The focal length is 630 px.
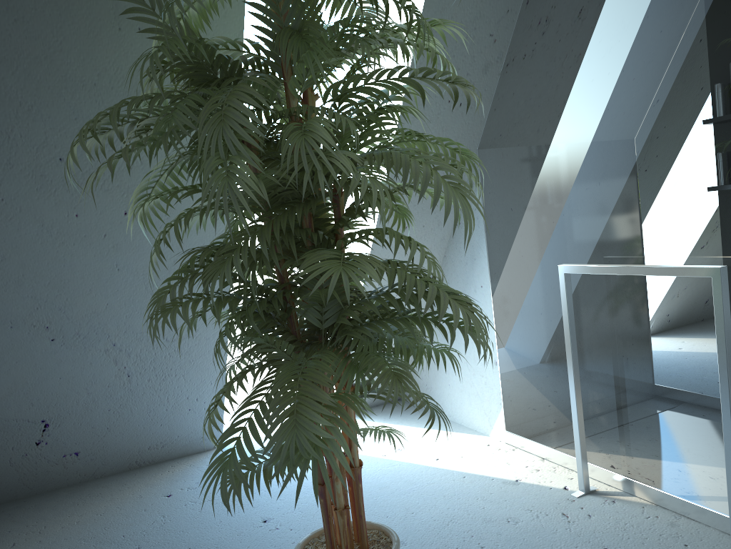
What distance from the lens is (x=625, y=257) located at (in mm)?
2190

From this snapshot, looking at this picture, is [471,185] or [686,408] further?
[686,408]

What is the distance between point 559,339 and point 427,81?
4.60 ft

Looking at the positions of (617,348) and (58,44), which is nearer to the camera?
(58,44)

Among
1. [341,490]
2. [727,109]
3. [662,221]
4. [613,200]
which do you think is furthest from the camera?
[613,200]

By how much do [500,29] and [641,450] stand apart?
1675 mm

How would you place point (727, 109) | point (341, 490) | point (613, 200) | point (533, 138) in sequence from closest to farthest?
point (341, 490) < point (727, 109) < point (613, 200) < point (533, 138)

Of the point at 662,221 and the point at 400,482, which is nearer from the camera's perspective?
the point at 662,221

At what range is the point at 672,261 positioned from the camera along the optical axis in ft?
6.65

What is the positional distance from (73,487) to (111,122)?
228cm

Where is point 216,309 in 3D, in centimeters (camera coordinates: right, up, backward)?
(-33, -8, -141)

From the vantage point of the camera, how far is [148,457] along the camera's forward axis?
3.20m

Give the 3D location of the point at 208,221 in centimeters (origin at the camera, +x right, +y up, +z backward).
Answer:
(-61, 21, -248)

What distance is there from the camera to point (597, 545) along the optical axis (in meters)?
2.01

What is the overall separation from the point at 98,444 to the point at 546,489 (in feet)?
6.67

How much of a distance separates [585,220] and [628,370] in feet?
1.84

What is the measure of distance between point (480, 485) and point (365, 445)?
765 mm

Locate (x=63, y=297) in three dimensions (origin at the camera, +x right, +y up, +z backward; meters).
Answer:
(-1.15, -0.09, -2.41)

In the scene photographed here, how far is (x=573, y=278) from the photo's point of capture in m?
2.43

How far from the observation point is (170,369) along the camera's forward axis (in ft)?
9.46

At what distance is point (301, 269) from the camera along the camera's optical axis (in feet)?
3.98

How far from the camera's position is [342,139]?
1.61 meters

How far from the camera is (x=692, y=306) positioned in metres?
1.98
